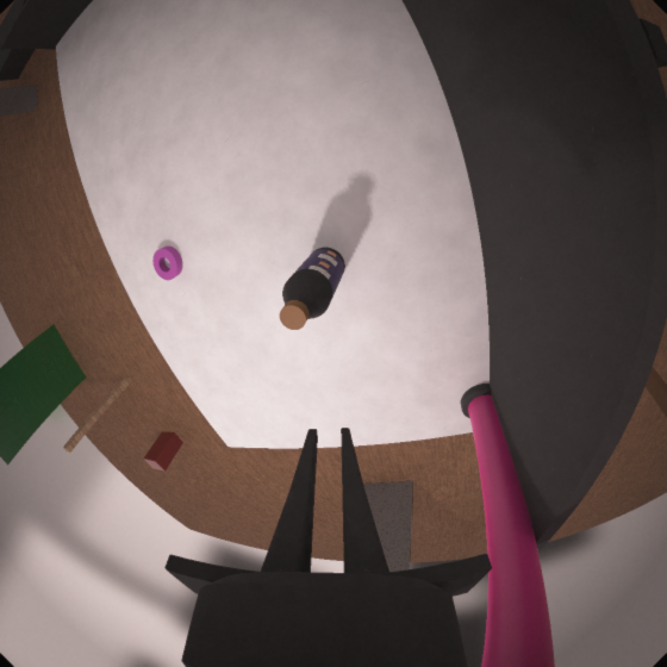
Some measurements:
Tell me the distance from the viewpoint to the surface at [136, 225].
466 millimeters.

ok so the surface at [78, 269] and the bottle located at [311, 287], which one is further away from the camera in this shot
The surface at [78, 269].

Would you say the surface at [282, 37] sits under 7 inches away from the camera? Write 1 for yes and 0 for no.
0

